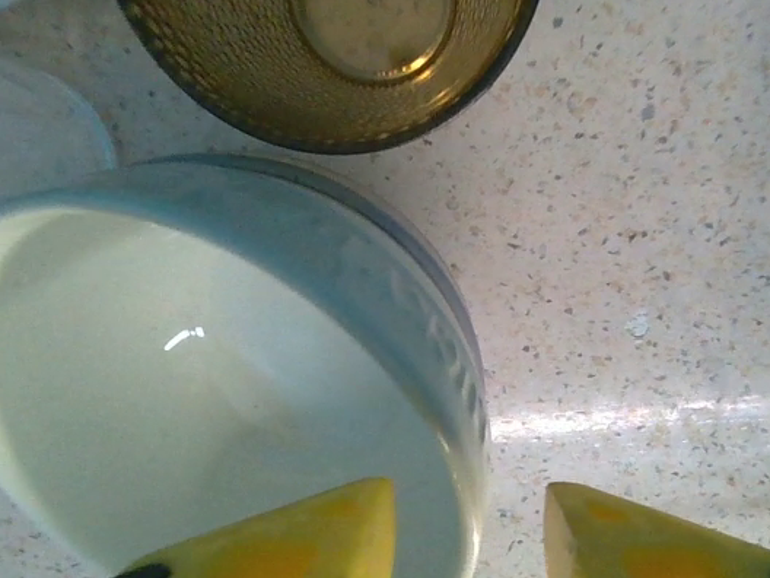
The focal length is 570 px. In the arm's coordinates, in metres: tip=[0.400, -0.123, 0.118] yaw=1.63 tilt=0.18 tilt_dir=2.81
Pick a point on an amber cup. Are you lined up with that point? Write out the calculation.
Amber cup: pixel (375, 28)
Spot straight below the gripper: (464, 469)
Offset right in the picture ≈ -0.021 m
Offset up in the picture ≈ 0.087 m
Picture right, in the arm's axes = (cos(yaw), sin(yaw)) = (cos(1.63), sin(1.63)) = (-0.059, 0.998)
Picture up, in the arm's axes = (-sin(yaw), cos(yaw)) = (-0.998, -0.059)
Move = offset right · picture right + offset up · picture up = -0.021 · (-0.059, 0.998) + 0.087 · (-0.998, -0.059) = (-0.086, -0.026) m
Target = tip + move = (0.400, -0.123) + (-0.086, -0.026) = (0.314, -0.149) m
Length of the move = √((-0.086)² + (-0.026)²) = 0.090 m
Lined up (within 0.02 m)? 0.090 ≥ 0.02, so no
